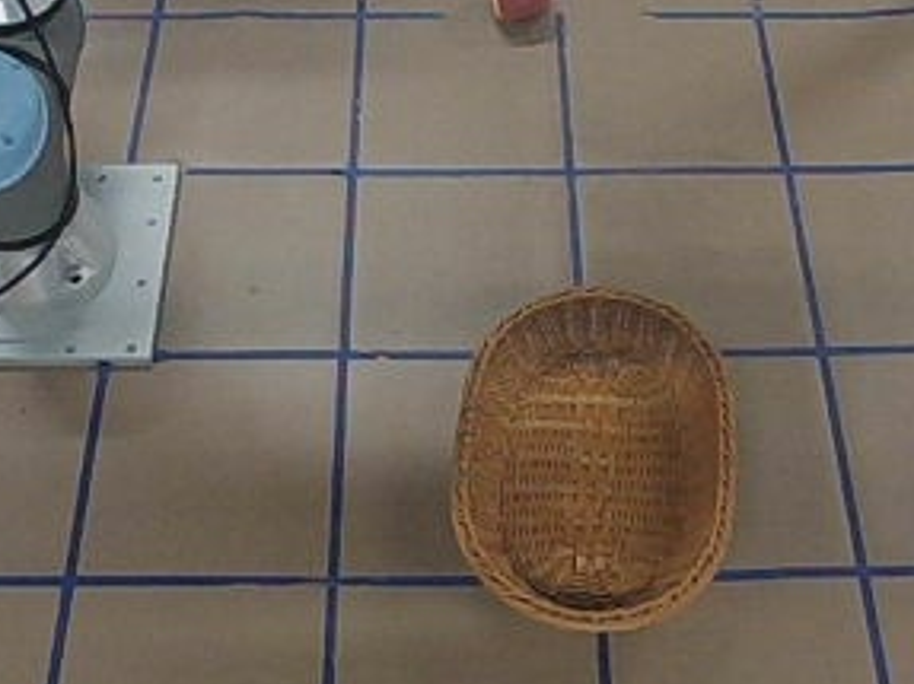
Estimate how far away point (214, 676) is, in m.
1.02
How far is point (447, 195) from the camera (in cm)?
128.0
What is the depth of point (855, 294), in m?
1.22
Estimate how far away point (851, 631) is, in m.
1.03
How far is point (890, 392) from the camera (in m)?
1.15
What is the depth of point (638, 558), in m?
1.05
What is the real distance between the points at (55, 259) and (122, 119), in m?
0.27
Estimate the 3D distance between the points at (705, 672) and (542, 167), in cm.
58.3
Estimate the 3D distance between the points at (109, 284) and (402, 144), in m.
0.36
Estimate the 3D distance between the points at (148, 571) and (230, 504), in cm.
9.7
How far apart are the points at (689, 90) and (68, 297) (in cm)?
72.9
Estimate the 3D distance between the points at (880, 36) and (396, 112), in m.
0.58
